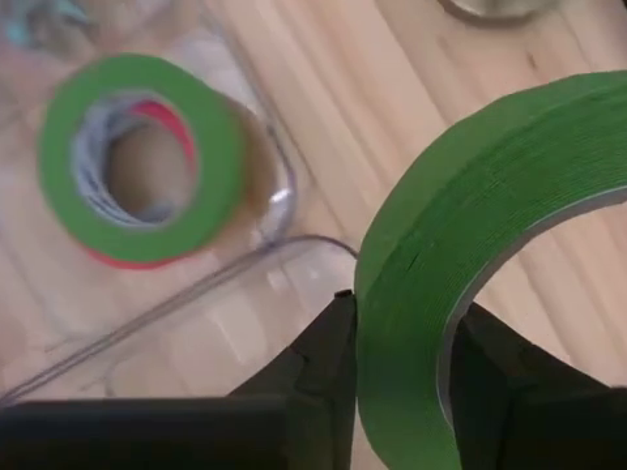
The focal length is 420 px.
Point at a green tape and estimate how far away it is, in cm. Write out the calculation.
Position in the image: (123, 73)
Edge pixels: (141, 56), (141, 261)
Size in pixels = 261 − 56 = 205 px
Physical size ≈ 11.9 cm
Distance = focal length × physical size ÷ size in pixels = 420 × 11.9 ÷ 205 = 24.4 cm
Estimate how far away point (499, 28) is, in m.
0.27
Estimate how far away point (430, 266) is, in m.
0.08
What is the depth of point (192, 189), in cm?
24.7
